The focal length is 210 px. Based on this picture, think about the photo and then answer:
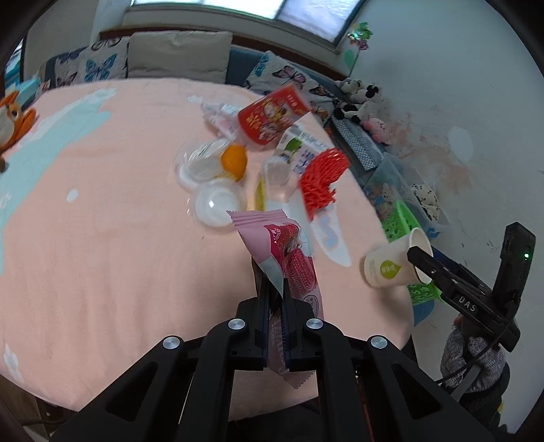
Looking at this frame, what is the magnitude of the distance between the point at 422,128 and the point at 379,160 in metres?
0.38

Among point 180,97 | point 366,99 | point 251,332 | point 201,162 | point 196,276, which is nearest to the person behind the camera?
point 251,332

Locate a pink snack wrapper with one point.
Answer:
[289, 258]

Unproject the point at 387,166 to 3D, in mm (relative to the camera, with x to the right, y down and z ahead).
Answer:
(542, -302, 839)

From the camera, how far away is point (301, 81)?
1019 mm

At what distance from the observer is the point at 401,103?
38.35 inches

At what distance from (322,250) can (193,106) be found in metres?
0.39

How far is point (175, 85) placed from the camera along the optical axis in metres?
0.40

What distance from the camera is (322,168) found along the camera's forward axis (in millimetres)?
288

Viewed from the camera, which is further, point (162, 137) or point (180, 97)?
point (180, 97)

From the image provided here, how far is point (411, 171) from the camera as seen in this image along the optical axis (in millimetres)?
968

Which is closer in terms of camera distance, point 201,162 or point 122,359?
point 122,359

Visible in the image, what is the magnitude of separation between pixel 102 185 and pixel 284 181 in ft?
0.87

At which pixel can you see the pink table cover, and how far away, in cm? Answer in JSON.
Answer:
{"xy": [101, 238], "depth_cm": 16.5}

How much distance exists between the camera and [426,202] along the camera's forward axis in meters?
0.76

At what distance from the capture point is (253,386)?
0.15m

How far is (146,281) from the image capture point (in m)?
0.17

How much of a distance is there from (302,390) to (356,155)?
1190 millimetres

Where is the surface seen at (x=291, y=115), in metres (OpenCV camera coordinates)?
(0.031, -0.173, 0.280)
